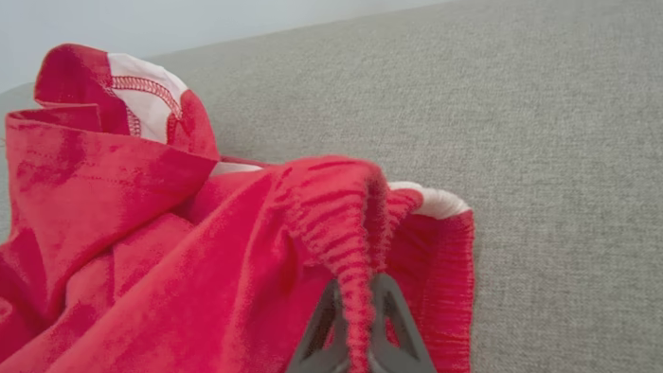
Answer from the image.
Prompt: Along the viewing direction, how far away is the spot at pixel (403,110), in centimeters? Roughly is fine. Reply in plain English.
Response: From where the picture was taken, the spot at pixel (403,110) is about 25 cm away.

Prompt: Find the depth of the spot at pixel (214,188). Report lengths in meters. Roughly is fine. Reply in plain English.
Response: The camera sees the spot at pixel (214,188) at a depth of 0.20 m.

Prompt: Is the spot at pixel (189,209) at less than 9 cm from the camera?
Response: No.

